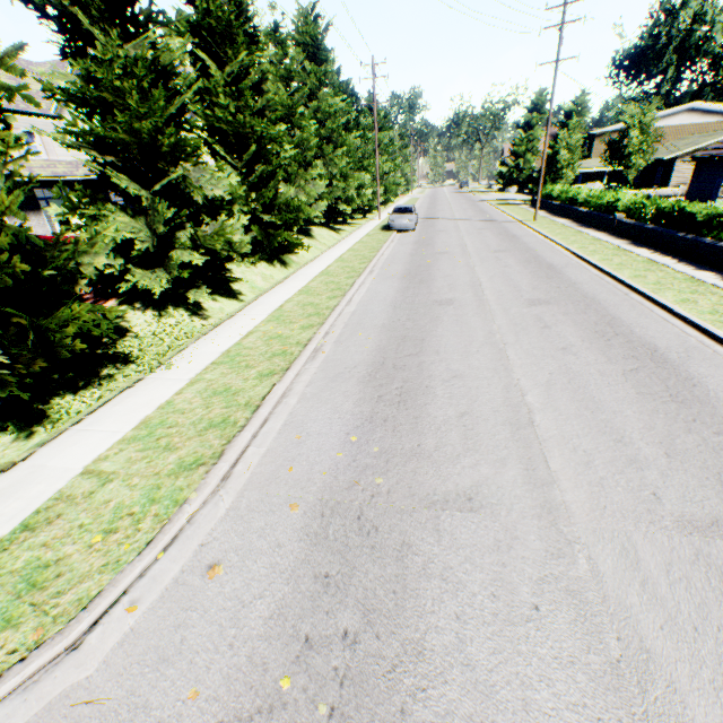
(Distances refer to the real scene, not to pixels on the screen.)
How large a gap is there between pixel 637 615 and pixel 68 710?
4.76 metres

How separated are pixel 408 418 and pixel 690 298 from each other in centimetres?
939

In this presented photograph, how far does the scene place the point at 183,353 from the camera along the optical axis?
8789 mm

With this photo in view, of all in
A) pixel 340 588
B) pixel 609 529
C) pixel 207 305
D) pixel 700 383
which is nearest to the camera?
pixel 340 588

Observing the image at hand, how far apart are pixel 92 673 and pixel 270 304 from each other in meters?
9.99

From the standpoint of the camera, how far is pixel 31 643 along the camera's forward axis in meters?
3.20

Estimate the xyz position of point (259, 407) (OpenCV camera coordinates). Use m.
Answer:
(-1.81, 0.81, 6.39)

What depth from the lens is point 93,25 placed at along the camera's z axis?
26.1 ft

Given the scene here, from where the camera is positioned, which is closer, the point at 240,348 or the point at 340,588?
the point at 340,588

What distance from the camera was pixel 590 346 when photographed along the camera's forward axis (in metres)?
7.89

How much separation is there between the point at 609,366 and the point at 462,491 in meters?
4.64

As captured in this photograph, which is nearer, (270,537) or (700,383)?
(270,537)

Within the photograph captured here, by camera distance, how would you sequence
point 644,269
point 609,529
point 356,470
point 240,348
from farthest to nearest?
1. point 644,269
2. point 240,348
3. point 356,470
4. point 609,529

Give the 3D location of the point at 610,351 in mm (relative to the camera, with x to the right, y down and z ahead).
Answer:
(5238, -202, 7602)

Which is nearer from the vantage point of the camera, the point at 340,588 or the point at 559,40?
the point at 340,588

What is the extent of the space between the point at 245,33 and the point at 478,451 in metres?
16.5

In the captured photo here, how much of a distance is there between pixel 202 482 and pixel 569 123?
154ft

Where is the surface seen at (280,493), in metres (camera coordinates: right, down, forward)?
(-1.06, 1.72, 4.73)

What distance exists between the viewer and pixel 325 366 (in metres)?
7.89

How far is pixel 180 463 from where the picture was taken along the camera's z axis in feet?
17.1

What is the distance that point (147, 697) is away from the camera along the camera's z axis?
2869 millimetres

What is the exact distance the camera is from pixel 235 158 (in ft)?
47.4

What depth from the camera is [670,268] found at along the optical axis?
12641 millimetres
